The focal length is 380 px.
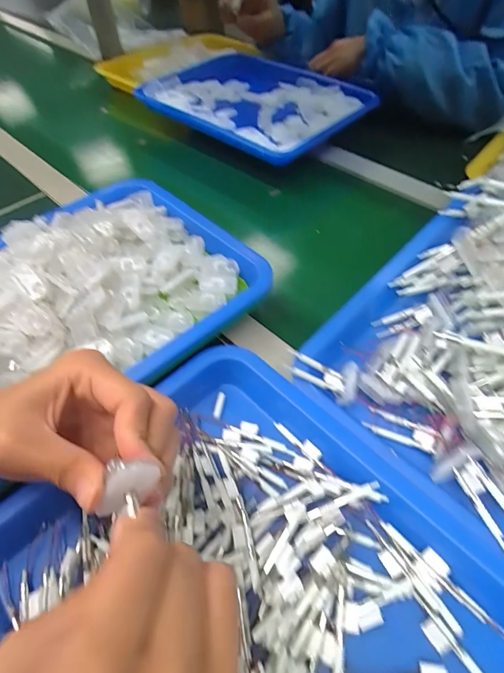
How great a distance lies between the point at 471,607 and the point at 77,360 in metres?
0.28

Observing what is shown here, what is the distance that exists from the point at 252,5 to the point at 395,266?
664 mm

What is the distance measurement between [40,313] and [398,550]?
0.33 meters

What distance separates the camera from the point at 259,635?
0.730 ft

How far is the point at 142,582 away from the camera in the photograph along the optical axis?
11.6 cm

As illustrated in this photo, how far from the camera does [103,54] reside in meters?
0.87

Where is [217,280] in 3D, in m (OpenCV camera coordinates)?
(-0.034, -0.056, 0.375)

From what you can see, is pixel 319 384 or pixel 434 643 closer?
pixel 434 643

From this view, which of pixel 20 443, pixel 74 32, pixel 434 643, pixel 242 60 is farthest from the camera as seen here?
pixel 74 32

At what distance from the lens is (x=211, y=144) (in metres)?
0.60

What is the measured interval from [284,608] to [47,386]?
0.627 ft

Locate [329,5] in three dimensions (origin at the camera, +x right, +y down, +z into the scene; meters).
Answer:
(0.153, -0.655, 0.748)

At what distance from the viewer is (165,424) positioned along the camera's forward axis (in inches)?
7.85

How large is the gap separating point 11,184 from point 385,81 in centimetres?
63.0

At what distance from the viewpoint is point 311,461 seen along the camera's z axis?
29.2cm

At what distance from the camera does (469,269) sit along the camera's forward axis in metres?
0.33

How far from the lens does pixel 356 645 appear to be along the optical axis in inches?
8.77

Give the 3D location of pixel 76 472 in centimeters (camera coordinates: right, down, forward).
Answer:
(-7.7, 6.0, 16.7)

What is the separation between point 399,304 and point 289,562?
23.9cm

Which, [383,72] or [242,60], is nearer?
[383,72]

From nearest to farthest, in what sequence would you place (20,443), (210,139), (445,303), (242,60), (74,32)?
1. (20,443)
2. (445,303)
3. (210,139)
4. (242,60)
5. (74,32)

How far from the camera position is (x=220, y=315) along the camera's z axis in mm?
335

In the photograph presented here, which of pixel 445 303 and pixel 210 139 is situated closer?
pixel 445 303
